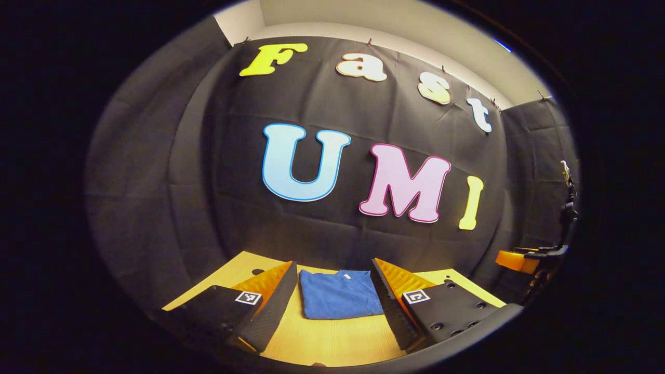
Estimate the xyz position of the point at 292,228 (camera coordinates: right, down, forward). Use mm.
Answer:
(-156, 173, 642)

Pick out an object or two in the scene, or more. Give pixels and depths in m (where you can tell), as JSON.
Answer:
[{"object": "blue garment", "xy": [338, 294], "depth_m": 0.463}, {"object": "wooden table", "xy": [332, 340]}]

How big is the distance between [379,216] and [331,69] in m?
0.737

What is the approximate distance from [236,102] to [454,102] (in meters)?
1.041

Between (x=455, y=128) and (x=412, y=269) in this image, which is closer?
(x=455, y=128)

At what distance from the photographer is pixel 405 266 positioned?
65.9cm

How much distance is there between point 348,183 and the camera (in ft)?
1.999

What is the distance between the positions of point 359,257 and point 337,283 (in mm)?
172

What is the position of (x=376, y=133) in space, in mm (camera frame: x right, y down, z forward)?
(173, -247, 581)

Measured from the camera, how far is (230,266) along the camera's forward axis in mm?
507

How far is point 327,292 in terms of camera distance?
46.4cm

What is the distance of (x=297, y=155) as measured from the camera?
596mm

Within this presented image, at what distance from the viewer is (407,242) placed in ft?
2.097

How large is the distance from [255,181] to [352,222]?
42.5 centimetres

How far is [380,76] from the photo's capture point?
1.782 ft

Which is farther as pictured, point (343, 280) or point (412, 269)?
point (412, 269)

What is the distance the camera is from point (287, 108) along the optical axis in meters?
0.568
